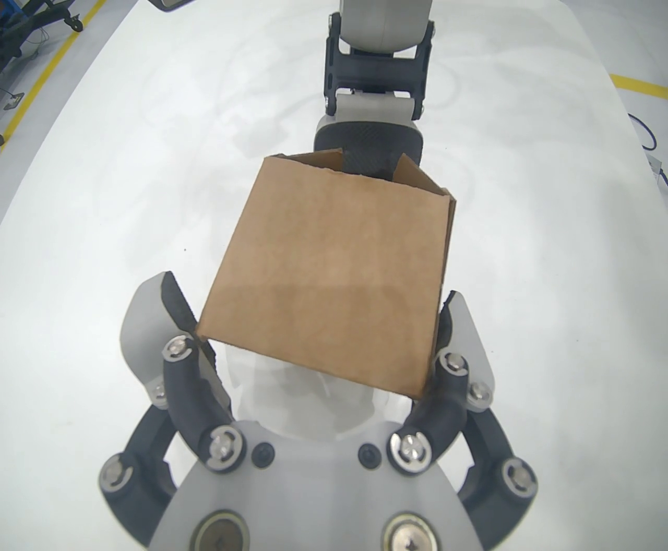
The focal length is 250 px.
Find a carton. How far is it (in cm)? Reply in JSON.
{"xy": [335, 271], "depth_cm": 9.0}
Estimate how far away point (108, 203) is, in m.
0.200
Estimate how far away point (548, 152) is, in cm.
20.2
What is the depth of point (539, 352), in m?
0.155
